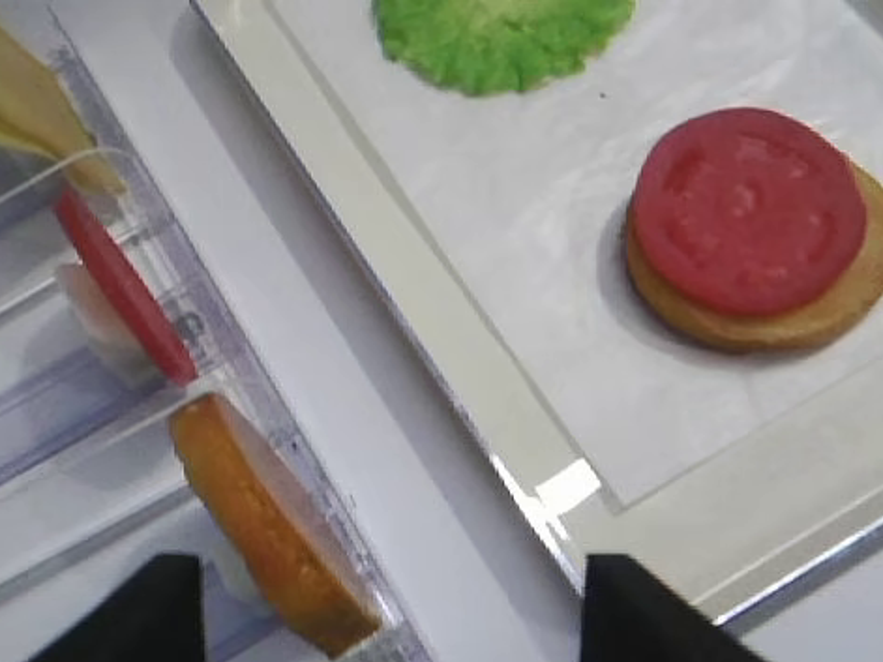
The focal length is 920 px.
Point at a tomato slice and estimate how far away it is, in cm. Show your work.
Location: (748, 201)
Edge pixels: (663, 138), (831, 283)
Apparent size = √((831 - 663)² + (283 - 138)²) = 222 px
Physical size ≈ 8.2 cm
Distance from the camera = focal length × physical size / apparent size = 920 × 8.2 / 222 = 34.0 cm
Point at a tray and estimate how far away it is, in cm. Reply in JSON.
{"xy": [872, 449], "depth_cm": 33.2}
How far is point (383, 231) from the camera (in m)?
0.387
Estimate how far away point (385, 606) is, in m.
0.337
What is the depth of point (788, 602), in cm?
32.0
